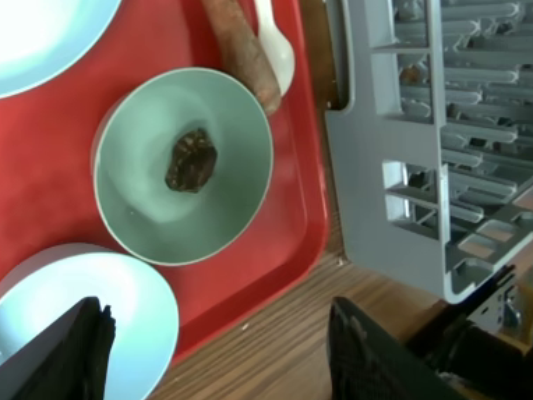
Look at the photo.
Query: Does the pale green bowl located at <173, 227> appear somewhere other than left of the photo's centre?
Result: no
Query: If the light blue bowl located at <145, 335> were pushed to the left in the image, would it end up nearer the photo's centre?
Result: no
